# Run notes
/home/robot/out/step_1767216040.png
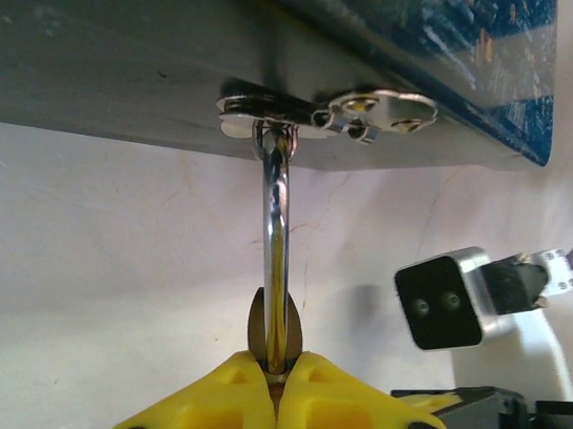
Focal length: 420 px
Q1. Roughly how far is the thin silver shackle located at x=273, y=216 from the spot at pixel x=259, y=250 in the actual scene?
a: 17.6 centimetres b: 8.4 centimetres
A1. b

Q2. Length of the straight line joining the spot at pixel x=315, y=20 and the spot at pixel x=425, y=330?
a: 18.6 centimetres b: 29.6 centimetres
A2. a

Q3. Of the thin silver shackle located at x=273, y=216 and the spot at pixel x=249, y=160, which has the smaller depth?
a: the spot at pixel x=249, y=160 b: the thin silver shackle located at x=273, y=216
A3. b

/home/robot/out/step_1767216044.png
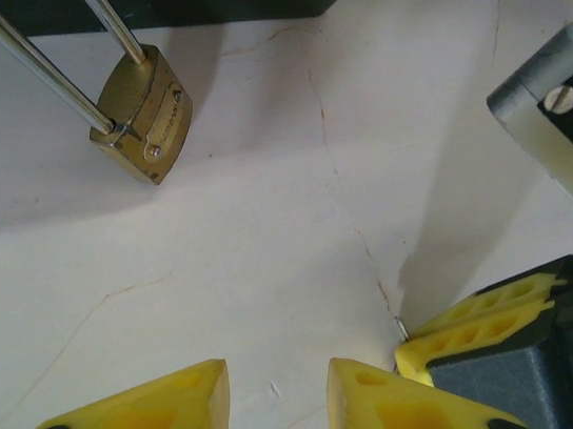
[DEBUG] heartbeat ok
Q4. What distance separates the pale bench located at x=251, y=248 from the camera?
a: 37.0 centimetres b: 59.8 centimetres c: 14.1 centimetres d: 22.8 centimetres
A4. c

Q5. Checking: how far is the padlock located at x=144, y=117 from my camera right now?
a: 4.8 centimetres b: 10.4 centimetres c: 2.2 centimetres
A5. b

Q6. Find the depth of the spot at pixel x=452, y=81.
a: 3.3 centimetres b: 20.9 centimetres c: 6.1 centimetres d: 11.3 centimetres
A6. b

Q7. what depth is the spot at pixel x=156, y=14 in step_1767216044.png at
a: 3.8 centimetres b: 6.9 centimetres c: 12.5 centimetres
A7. c

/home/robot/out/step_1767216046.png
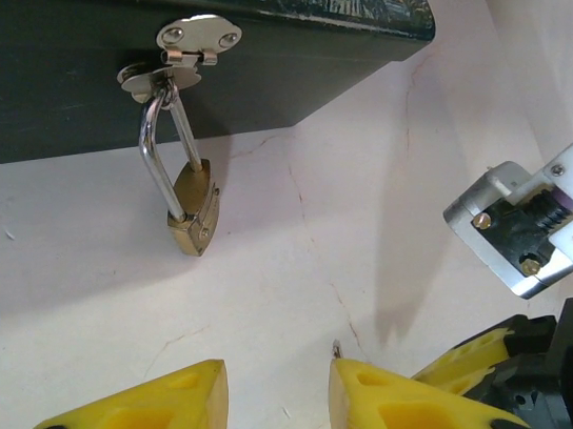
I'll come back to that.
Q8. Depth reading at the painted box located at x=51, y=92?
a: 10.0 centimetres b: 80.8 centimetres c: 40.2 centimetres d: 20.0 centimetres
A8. a

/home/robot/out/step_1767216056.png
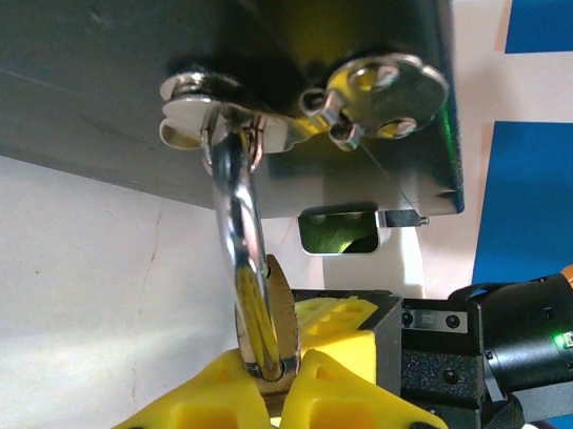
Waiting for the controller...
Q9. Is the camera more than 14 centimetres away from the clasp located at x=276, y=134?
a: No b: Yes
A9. a

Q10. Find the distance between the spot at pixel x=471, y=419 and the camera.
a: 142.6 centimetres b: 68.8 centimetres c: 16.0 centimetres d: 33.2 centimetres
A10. c

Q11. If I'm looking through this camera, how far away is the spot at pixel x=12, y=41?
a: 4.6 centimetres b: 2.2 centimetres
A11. a

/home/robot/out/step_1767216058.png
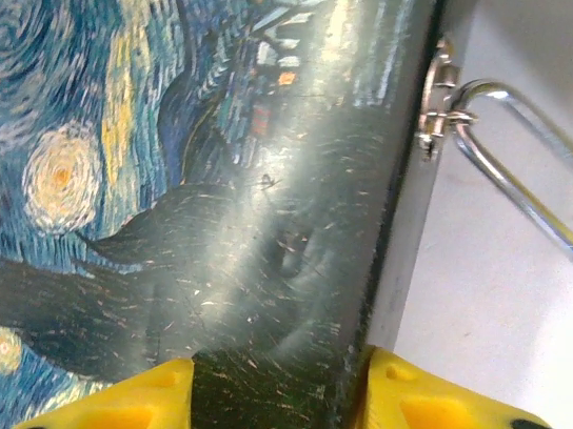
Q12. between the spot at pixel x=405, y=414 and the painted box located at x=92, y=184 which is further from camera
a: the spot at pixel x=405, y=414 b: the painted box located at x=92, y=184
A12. b

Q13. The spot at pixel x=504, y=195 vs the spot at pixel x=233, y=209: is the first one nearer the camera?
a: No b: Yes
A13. a

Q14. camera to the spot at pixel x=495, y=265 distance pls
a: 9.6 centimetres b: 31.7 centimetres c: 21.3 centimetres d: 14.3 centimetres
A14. d

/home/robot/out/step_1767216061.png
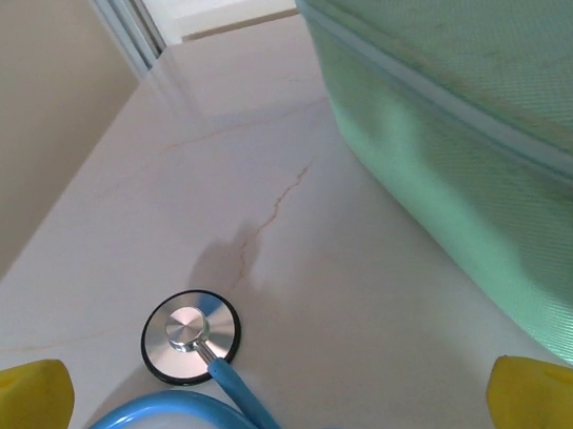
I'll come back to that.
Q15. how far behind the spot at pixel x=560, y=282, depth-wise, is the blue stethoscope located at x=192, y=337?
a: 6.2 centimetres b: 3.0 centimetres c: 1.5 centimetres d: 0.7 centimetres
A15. a

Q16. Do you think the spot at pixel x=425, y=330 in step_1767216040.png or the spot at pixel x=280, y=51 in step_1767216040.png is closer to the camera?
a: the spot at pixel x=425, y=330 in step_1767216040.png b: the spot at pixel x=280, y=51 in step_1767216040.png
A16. b

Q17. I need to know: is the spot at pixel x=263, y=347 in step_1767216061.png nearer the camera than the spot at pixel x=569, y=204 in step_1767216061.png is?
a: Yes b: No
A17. b

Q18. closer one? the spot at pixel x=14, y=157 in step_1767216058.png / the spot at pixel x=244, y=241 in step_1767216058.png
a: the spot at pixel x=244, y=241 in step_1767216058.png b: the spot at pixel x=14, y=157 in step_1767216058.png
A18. a

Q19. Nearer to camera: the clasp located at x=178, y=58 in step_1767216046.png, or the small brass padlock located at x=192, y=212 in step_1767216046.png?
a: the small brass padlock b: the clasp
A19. b

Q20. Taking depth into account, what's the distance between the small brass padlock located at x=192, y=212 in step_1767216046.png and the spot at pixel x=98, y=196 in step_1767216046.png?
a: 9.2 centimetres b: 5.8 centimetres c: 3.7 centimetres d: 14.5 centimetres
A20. c

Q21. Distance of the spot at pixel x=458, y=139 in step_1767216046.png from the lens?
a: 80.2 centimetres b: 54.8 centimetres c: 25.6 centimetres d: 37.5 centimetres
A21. d

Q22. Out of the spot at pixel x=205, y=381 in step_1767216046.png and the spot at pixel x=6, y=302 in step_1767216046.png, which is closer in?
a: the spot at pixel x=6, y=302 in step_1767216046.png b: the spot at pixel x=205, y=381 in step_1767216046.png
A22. b

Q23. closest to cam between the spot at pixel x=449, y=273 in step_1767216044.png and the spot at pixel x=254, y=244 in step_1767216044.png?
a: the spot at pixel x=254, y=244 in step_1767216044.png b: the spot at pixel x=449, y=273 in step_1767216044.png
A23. a

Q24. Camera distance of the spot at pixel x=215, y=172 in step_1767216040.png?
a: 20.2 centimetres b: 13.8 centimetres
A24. b

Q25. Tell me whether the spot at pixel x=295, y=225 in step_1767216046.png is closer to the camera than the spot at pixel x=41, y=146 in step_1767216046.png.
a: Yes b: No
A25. b

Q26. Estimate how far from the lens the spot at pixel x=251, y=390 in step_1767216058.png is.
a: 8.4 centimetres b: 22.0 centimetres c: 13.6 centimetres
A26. a

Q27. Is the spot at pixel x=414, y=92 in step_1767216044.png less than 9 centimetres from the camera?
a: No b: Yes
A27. a

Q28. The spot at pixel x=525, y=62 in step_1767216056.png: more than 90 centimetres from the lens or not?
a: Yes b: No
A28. b

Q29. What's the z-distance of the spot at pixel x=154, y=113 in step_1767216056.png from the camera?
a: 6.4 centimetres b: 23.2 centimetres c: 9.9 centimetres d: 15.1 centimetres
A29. a

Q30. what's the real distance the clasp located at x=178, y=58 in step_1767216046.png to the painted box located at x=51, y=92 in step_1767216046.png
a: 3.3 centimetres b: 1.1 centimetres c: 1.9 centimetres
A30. a

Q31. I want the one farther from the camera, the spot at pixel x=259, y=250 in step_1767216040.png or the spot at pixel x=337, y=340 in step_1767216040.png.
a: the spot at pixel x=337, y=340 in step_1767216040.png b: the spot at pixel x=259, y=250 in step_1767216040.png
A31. a

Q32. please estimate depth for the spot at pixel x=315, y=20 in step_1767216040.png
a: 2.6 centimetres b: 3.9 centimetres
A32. b

